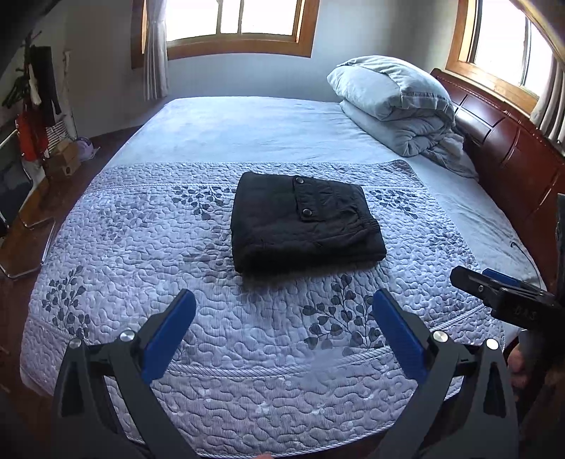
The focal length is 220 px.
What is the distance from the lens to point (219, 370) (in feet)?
0.977

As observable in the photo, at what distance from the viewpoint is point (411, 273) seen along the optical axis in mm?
448

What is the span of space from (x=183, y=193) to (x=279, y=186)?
28.9 centimetres

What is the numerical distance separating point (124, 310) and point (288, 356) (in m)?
0.330

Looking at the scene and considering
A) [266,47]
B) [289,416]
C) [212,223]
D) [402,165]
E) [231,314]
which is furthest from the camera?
[266,47]

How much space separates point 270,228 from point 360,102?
41.56 inches

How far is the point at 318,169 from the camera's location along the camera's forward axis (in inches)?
28.79

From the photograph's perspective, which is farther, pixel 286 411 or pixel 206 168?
pixel 206 168

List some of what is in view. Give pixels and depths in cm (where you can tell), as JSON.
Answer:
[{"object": "pillow", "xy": [396, 102], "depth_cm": 82.9}, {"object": "dark wooden headboard", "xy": [512, 148]}, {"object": "quilted blue bedspread", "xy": [212, 335], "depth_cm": 33.6}]

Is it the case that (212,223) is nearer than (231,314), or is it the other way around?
(231,314)

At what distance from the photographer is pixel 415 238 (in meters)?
0.535

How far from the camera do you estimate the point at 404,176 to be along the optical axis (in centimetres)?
78.1

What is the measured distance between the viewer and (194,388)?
27.1 cm

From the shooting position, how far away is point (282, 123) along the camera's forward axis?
102.0 centimetres

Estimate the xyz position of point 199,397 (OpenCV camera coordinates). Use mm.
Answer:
(-136, 263, 260)

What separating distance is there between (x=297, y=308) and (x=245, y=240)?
0.157 m

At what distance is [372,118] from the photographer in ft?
3.344

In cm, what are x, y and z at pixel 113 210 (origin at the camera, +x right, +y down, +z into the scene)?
(-49.5, -6.8, 49.3)
